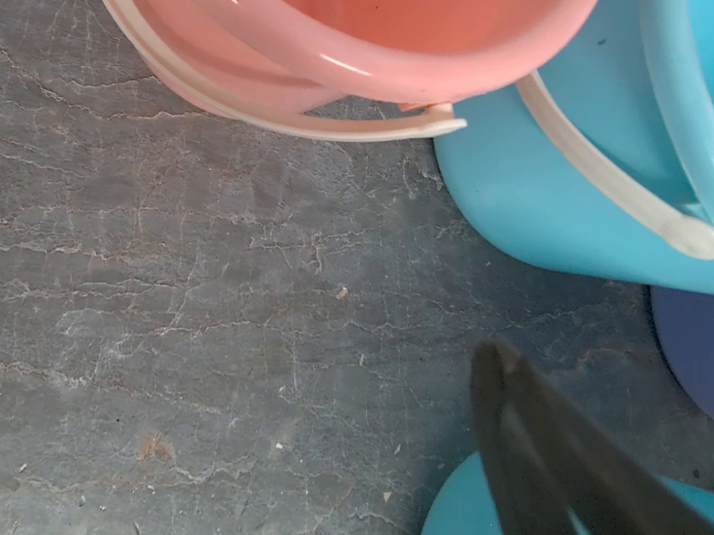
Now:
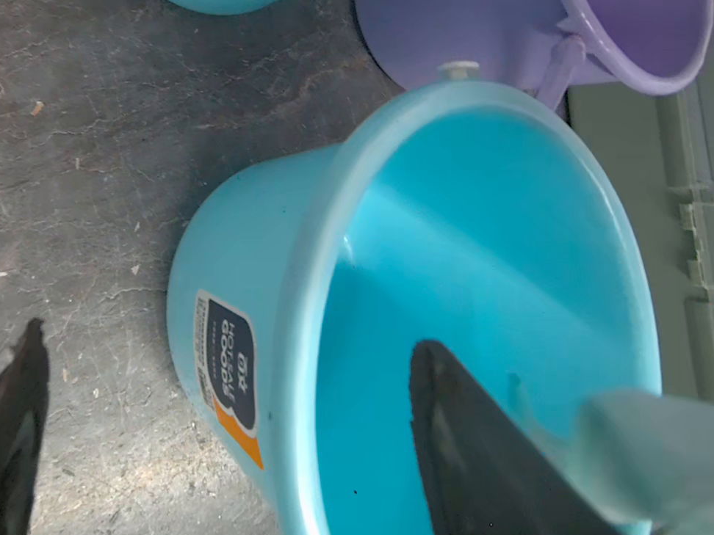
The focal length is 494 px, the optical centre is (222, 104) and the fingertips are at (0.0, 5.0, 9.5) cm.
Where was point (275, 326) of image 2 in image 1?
out of view
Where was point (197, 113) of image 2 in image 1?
[473, 349]
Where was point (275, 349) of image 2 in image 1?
out of view
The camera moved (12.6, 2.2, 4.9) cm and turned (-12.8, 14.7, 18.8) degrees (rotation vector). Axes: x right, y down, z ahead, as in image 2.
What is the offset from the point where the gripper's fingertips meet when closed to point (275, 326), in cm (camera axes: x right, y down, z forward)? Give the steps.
Same point in image 1: out of view, so can't triangulate
Estimated depth ≈ 15.8 cm
Right of the camera ≈ 1.7 cm
Down from the camera ≈ 6.7 cm
From the fingertips = (right, down, depth) − fingertips = (1.7, 6.7, 15.8) − (0.0, 5.0, 9.5) = (1.7, 1.7, 6.3) cm
Between the fingers? no
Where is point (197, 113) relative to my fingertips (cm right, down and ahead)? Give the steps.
Same point in image 1: (473, 349)
Lens distortion: small
Without the rotation = (473, 349) rotated by (12.8, -14.7, -18.8) degrees = (358, 150)
Disparity in x = 358 − 197 = 161 px
Pixels from centre = 358 − 222 = 136 px
Depth = (focal length × move right − pixels from centre × move ahead) ÷ disparity = (494 × 12.6 − 136 × 4.9) ÷ 161 = (6224.4 − 666.4) ÷ 161 = 5558 ÷ 161 = 34.5 cm
Right of the camera = (x − centre x) × depth ÷ focal length = (197 − 222) × 34.5 ÷ 494 = -1.7 cm
Down from the camera = (y − centre y) × depth ÷ focal length = (113 − 104) × 34.5 ÷ 494 = 0.6 cm
From the fingertips = (right, down, depth) − fingertips = (-1.7, 0.6, 34.5) − (0.0, 5.0, 9.5) = (-1.7, -4.4, 25.0) cm
Between the fingers? no
